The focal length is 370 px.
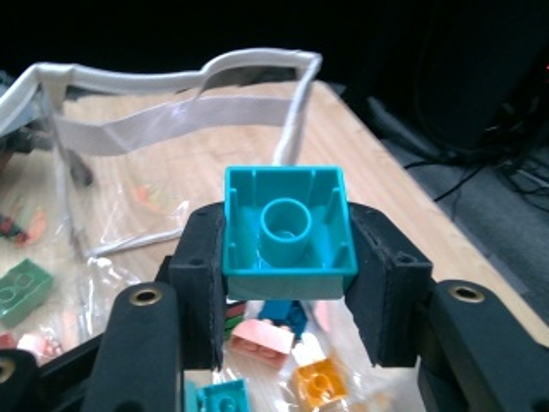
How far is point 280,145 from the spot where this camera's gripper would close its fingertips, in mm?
94

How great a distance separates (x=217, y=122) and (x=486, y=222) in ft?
4.939

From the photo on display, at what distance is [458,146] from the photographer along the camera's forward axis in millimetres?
1646

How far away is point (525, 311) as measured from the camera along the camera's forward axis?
40.5 cm

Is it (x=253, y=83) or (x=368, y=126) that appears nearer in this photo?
(x=253, y=83)

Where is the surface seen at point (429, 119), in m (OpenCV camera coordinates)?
(0.670, -0.376, 1.654)

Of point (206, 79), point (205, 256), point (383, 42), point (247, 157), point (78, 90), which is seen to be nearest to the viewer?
point (205, 256)

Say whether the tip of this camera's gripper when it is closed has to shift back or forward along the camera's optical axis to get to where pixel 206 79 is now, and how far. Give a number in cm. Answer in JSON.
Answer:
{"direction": "forward", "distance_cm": 11.7}

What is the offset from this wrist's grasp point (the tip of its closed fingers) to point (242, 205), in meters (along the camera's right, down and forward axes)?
(-0.011, -0.009, -0.012)

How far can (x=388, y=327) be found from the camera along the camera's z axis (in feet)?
0.241

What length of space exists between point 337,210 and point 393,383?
0.287 m

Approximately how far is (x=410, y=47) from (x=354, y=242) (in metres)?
1.686

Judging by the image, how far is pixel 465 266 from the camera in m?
0.431

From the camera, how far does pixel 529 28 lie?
4.289 ft

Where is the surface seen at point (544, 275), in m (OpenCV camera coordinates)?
(0.955, 0.246, 1.369)

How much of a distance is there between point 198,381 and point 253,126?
13.97 inches

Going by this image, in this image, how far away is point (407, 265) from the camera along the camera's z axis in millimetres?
70

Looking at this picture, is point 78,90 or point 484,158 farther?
point 484,158

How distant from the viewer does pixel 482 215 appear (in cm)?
153.1

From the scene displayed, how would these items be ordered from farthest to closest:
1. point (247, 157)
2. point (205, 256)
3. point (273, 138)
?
point (273, 138), point (247, 157), point (205, 256)

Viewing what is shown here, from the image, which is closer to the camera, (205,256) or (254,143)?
(205,256)

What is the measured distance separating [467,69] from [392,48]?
0.294 m

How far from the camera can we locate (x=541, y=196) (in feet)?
5.539

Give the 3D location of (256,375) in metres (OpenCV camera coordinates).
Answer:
(-0.015, 0.139, 0.304)

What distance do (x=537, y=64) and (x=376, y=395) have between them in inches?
68.66

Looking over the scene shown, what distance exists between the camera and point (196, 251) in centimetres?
7.3

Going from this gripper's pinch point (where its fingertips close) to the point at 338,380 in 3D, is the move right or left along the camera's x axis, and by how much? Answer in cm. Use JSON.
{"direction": "right", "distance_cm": 4.8}
